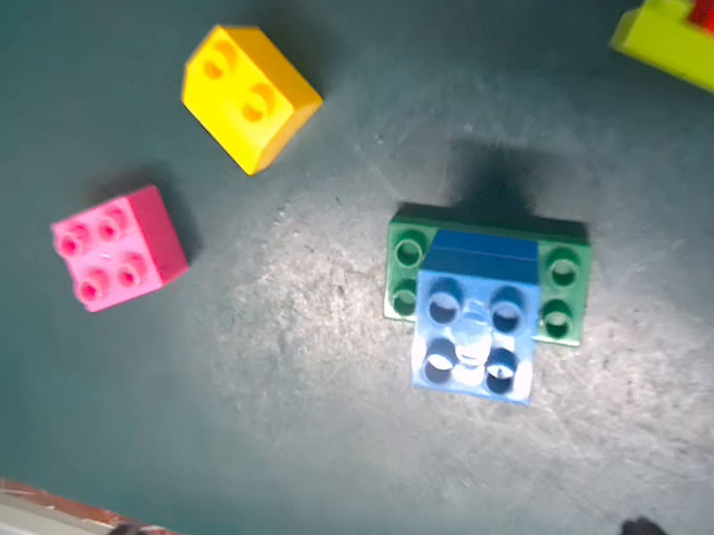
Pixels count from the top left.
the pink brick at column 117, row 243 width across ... 4 centimetres
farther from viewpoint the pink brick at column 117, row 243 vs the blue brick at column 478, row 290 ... The pink brick
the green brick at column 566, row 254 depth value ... 20 centimetres
